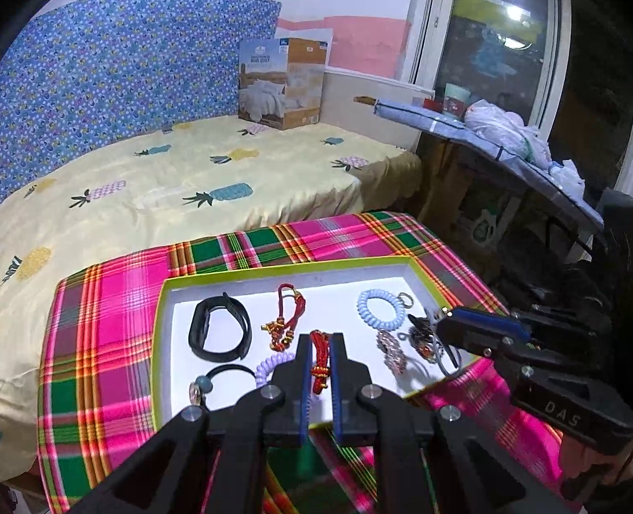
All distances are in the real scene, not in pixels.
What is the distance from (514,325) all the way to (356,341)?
0.475 feet

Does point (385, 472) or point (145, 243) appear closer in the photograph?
point (385, 472)

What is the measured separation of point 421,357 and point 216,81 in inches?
60.03

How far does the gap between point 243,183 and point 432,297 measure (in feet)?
1.778

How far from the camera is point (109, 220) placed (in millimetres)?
446

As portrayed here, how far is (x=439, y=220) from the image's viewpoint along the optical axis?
1192 mm

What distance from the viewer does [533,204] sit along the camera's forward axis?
642mm

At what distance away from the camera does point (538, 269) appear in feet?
1.799

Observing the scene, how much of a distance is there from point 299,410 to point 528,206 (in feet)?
3.204

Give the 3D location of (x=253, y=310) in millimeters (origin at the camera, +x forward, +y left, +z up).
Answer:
(240, 62, -52)

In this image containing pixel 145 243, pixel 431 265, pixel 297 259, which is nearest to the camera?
pixel 297 259

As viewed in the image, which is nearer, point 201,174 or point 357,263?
point 357,263

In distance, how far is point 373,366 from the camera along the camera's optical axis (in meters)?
0.211

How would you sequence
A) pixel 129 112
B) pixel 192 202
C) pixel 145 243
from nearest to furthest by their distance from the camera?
pixel 145 243 < pixel 192 202 < pixel 129 112

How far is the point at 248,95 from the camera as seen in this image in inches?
47.44

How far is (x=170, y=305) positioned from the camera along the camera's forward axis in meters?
0.217

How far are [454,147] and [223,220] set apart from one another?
0.847m

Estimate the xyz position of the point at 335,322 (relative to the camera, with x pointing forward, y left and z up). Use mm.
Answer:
(245, -19, -64)

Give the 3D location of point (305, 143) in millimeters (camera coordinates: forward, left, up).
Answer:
(1031, 49, 489)

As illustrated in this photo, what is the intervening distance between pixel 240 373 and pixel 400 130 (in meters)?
1.280

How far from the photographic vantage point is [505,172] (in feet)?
2.832

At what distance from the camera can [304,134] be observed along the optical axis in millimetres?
1173

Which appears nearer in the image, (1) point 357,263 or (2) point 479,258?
(1) point 357,263
